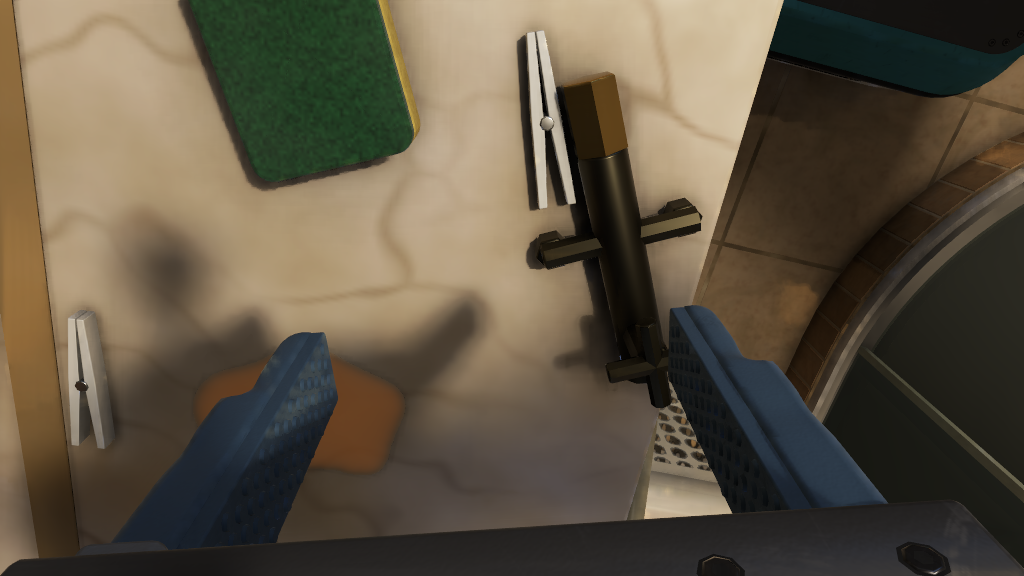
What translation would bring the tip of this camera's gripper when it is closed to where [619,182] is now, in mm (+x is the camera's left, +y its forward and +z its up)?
(-48, 103, 60)

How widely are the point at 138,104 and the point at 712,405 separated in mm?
264

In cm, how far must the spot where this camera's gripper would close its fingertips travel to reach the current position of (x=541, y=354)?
15.9

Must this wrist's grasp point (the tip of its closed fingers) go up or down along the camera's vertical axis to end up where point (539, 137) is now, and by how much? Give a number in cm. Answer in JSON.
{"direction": "up", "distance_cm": 8.0}

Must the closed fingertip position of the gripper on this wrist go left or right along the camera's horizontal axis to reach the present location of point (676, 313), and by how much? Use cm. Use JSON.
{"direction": "right", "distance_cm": 4.3}

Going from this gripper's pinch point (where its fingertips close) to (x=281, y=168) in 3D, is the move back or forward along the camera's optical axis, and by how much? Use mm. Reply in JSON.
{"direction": "forward", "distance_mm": 87}

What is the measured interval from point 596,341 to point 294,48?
0.19m

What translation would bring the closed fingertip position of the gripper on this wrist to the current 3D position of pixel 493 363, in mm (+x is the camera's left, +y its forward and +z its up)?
(6, 159, -21)

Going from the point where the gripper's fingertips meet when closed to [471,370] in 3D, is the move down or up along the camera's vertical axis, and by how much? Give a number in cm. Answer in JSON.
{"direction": "down", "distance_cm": 2.5}

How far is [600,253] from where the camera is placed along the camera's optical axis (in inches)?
11.15

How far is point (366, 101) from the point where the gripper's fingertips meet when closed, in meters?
0.13

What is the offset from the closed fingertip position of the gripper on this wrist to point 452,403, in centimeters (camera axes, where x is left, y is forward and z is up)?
(2.7, 16.7, -4.3)

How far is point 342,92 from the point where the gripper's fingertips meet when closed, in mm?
133

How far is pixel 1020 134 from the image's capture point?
1.06m

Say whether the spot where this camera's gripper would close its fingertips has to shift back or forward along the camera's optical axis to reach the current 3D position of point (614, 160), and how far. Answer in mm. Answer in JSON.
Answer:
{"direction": "forward", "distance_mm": 99}

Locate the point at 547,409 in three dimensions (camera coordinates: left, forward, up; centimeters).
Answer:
(-1.8, 33.3, -6.3)

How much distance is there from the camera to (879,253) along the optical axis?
1.09 meters

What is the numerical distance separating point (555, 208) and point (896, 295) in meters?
0.96

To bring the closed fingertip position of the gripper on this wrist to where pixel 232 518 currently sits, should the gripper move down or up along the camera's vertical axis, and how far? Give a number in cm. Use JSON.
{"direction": "down", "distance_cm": 2.0}

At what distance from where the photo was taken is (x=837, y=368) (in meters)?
1.10
